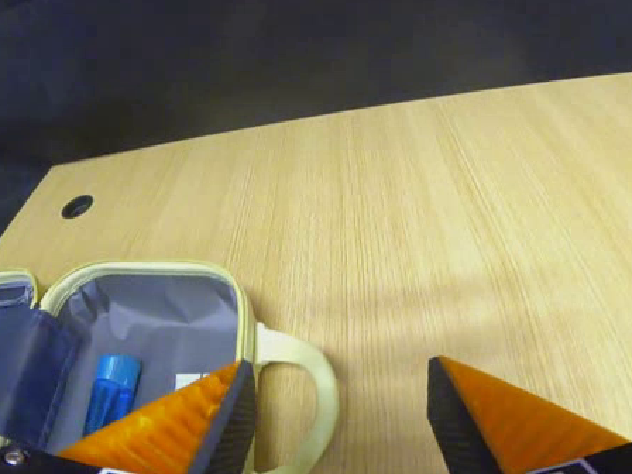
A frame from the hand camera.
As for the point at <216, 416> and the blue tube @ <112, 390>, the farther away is the blue tube @ <112, 390>.
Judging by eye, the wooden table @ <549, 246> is 0.379 m from the camera.
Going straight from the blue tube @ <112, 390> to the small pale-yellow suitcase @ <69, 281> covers 0.121 m.
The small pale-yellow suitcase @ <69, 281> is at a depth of 0.371 m.
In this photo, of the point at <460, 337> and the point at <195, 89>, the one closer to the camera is the point at <460, 337>.
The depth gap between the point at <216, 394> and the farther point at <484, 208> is 0.296 m.
